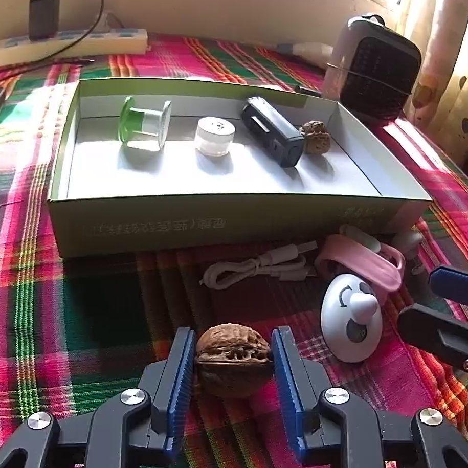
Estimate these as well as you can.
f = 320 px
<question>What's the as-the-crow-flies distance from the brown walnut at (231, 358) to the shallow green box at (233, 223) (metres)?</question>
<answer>0.069 metres</answer>
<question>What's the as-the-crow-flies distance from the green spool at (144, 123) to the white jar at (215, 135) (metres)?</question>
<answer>0.048 metres</answer>
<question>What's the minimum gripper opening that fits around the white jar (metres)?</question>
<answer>0.027 metres</answer>
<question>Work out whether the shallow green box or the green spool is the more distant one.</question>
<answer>the green spool</answer>
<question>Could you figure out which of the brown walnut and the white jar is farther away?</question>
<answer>the white jar</answer>
